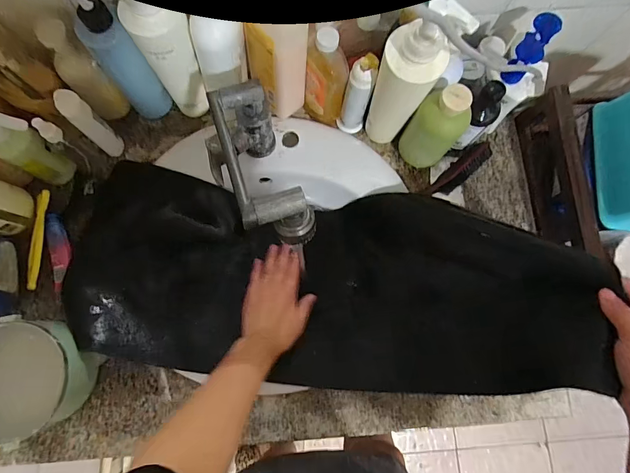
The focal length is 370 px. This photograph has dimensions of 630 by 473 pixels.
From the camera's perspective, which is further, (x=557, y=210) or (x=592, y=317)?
(x=557, y=210)

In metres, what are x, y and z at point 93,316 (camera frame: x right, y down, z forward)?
(-0.329, 0.118, 0.542)

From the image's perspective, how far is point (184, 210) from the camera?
0.62 m

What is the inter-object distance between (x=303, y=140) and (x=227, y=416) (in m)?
0.43

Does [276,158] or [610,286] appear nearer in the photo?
[610,286]

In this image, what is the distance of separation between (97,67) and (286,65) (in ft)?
0.86

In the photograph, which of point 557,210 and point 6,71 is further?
point 557,210

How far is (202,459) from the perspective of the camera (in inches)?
13.73

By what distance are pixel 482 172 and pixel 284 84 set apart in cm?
36.6

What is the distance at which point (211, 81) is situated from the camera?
0.53 metres

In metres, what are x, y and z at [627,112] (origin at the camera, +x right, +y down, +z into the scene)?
(0.435, -0.173, 0.534)

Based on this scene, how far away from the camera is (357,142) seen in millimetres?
635

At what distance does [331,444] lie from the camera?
1222 millimetres

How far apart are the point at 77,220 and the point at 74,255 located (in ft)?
0.18

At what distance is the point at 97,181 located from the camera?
23.08 inches

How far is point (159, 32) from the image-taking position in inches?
17.12

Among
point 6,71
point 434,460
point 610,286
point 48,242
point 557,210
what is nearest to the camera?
point 610,286

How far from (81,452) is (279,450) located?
26.38 inches

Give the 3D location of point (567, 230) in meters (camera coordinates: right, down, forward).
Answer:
(0.397, -0.010, 0.600)

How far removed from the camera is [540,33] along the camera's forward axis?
51.5 cm

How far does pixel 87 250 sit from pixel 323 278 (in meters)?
0.37

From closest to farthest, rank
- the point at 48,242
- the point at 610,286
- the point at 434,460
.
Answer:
the point at 610,286 < the point at 48,242 < the point at 434,460

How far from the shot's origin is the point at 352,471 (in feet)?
2.02
